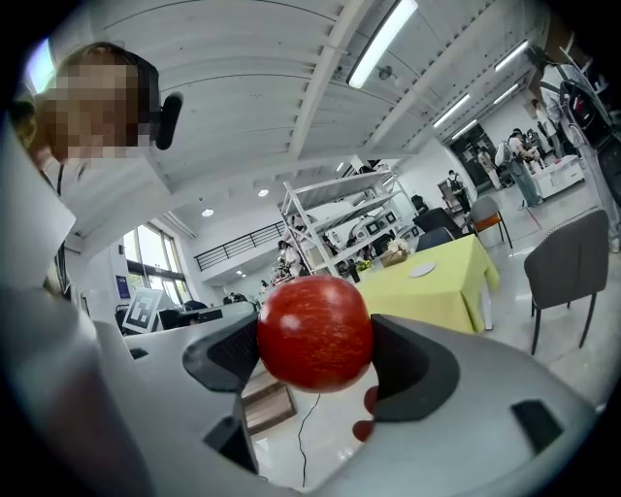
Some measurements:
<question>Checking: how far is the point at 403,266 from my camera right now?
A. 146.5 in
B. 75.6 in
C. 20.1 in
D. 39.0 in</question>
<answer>D</answer>
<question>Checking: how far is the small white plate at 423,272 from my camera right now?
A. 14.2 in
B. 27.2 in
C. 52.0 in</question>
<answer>B</answer>
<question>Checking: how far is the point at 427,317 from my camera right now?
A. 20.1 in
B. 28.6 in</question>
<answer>A</answer>
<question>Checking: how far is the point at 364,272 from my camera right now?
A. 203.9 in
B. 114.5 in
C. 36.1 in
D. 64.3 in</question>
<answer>D</answer>
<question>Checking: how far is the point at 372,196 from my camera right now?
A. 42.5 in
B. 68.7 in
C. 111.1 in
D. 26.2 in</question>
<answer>C</answer>
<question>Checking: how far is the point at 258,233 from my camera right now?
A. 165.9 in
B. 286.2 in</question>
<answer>B</answer>
